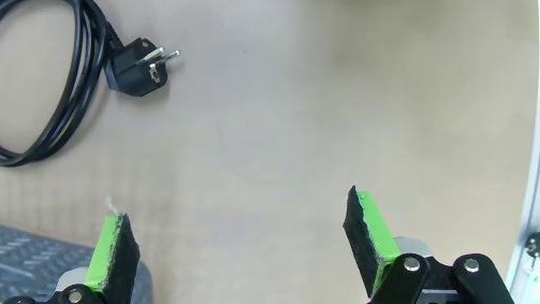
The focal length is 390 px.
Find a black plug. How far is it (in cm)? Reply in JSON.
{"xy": [134, 68], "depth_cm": 25.3}
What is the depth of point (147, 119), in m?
0.283
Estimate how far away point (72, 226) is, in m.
0.288
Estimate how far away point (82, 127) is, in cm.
28.6
